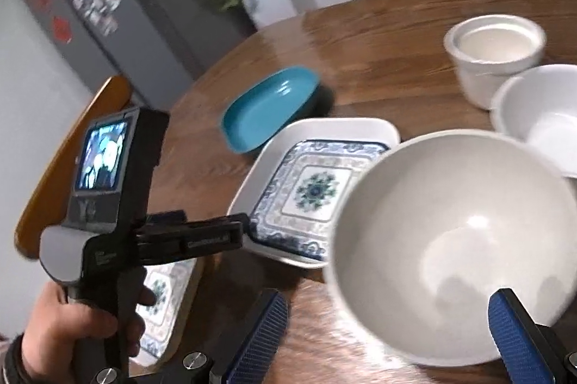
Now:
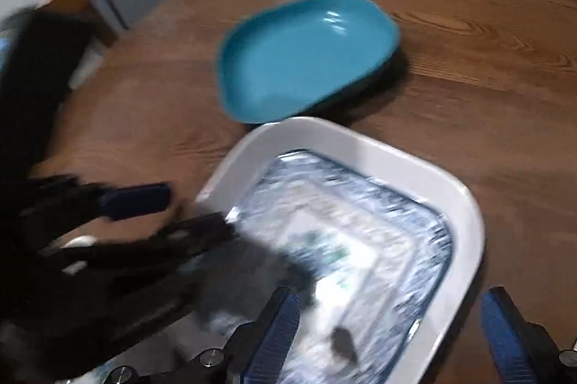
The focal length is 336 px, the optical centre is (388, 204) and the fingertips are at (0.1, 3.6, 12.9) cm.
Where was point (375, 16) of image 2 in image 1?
[306, 76]
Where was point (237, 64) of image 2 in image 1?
[233, 126]
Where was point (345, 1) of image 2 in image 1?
[289, 73]
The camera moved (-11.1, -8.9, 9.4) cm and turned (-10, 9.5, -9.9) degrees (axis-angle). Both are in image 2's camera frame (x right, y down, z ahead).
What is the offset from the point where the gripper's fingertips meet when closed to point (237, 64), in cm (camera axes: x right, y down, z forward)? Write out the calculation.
In image 1: (233, 126)
Lens distortion: too large to triangulate
Depth by eye ≈ 23.0 cm
Right of the camera ≈ -11.9 cm
Down from the camera ≈ -11.1 cm
From the fingertips = (right, down, depth) - fingertips = (-11.9, -11.1, 23.0) - (0.1, 3.6, 12.9) = (-12.0, -14.7, 10.1) cm
Between the fingers? no
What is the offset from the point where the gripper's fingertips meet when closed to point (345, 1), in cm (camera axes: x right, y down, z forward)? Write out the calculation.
In image 1: (289, 73)
Lens distortion: significant, but it mostly cancels in the depth
Corrected for the turn = (289, 73) rotated by (10, -9.5, 9.9) degrees = (246, -35)
Parallax in x = 246 - 345 = -99 px
Pixels from centre = 246 - 388 = -142 px
Depth = (focal length · move right - pixels from centre · move ahead) / parallax = (336 · (-11.1) - (-142) · 9.4) / (-99) = (-3729.6 - (-1334.8)) / (-99) = -2394.8 / (-99) = 24.2 cm
Right of the camera ≈ -3.7 cm
Down from the camera ≈ -17.0 cm
From the fingertips = (right, down, depth) - fingertips = (-3.7, -17.0, 24.2) - (0.1, 3.6, 12.9) = (-3.8, -20.6, 11.3) cm
Between the fingers? no
